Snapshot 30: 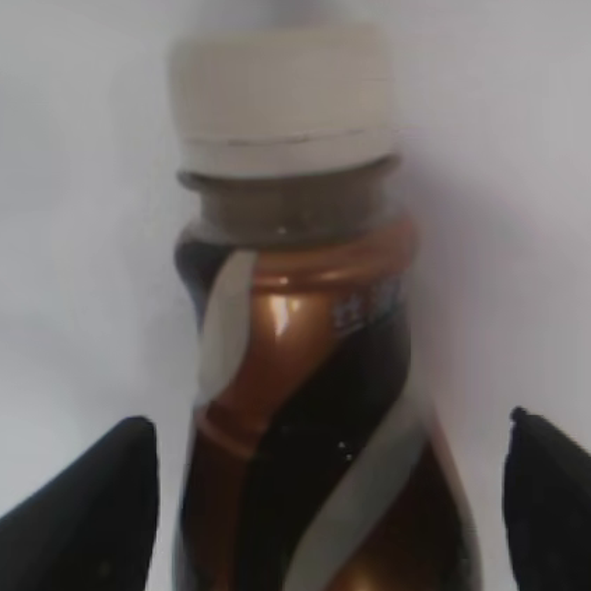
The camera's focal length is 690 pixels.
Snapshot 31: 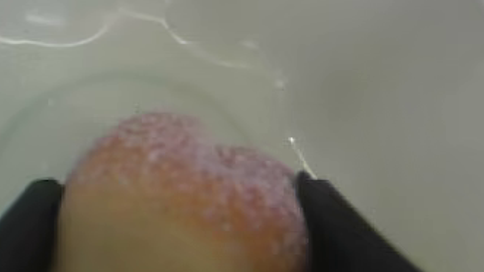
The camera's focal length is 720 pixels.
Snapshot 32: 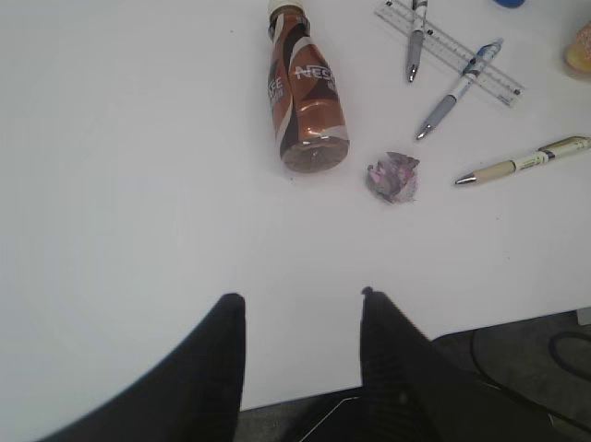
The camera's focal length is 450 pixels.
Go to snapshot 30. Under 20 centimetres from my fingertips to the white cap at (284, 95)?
yes
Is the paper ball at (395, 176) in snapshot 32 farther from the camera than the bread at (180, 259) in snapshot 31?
yes
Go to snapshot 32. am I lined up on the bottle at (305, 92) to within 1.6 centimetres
no
